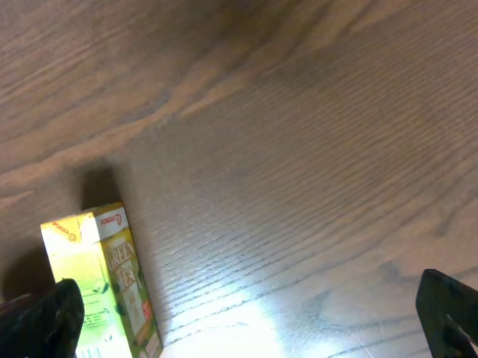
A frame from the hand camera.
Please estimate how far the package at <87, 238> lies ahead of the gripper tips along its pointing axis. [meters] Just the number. 0.113
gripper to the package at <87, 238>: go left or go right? left
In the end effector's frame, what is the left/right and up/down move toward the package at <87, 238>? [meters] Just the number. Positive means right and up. [-0.104, -0.055]
